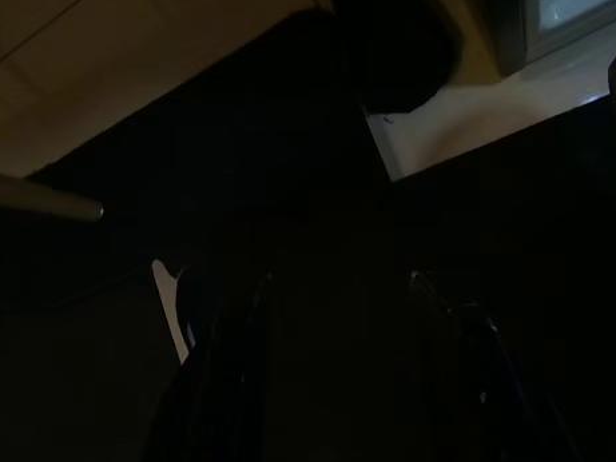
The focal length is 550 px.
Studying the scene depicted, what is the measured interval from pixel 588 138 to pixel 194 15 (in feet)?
1.569

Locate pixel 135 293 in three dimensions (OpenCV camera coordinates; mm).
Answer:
(-226, 82, 715)

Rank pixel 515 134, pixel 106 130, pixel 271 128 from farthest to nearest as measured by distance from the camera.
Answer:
pixel 106 130 > pixel 271 128 > pixel 515 134

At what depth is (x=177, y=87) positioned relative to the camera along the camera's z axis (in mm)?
691

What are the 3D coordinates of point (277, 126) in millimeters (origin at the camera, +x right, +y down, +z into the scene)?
(-35, -120, 624)

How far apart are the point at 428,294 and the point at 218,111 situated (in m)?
0.587

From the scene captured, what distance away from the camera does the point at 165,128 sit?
2.290 feet

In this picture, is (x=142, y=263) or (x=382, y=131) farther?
(x=142, y=263)

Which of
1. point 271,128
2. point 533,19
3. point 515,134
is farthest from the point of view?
point 271,128

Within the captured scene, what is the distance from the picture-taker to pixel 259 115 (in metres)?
0.634

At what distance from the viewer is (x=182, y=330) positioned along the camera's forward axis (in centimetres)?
68.0

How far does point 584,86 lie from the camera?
491mm

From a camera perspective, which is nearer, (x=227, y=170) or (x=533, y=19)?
(x=533, y=19)

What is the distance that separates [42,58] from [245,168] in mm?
408

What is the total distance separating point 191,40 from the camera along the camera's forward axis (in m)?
0.683

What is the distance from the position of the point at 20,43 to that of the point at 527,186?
2.489 ft

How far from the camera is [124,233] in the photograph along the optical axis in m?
0.725

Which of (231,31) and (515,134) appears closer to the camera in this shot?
(515,134)

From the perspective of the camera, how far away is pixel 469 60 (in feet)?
1.753

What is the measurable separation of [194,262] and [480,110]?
374mm

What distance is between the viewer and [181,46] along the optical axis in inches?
27.13

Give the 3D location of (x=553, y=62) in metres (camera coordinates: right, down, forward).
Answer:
(0.228, -0.156, 0.500)

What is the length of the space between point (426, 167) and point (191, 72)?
0.324 metres
